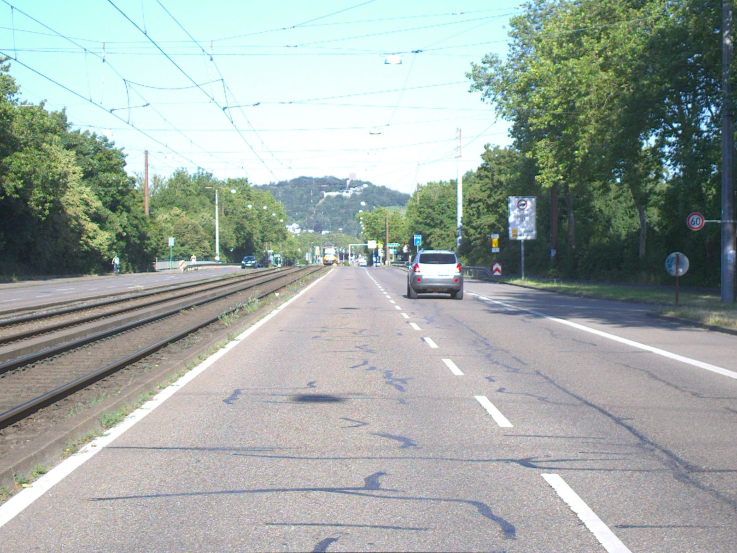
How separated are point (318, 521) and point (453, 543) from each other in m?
0.95

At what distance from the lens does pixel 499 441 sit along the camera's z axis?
12894 millimetres

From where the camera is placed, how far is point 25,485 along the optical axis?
394 inches

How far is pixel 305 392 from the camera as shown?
56.1ft

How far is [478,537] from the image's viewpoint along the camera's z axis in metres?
8.55

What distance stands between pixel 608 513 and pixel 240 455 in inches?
136

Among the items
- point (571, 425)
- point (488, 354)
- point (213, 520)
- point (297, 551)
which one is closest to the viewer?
point (297, 551)

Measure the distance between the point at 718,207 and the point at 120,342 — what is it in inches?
1531

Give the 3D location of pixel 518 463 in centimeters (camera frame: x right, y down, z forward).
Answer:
(110, 136, 1153)

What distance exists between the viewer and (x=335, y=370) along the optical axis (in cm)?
2019

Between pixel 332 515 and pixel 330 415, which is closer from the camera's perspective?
pixel 332 515

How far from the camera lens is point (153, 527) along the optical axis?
347 inches

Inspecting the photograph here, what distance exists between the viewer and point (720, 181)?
2404 inches

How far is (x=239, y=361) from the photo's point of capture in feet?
71.4

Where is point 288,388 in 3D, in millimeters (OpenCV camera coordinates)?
(-895, 1240, 17564)

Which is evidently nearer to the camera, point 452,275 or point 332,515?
point 332,515

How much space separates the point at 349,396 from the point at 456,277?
1440 inches

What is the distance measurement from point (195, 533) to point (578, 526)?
2.18 meters

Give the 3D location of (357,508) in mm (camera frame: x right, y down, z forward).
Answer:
(-67, 1390, 9503)

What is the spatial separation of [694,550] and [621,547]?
38 centimetres

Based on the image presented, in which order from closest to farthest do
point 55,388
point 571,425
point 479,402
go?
point 571,425
point 479,402
point 55,388

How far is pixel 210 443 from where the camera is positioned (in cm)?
1257

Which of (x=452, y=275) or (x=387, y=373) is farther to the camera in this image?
(x=452, y=275)
